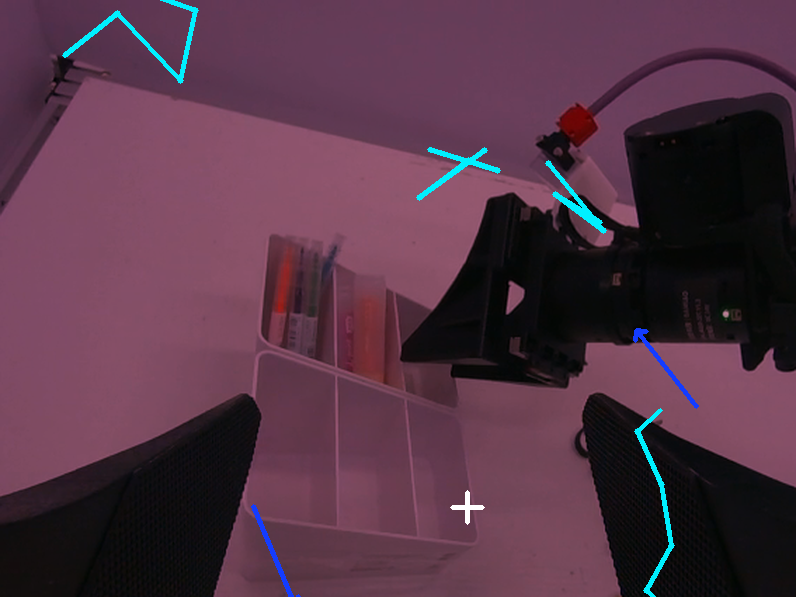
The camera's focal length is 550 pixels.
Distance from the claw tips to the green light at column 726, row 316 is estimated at 0.189 meters.
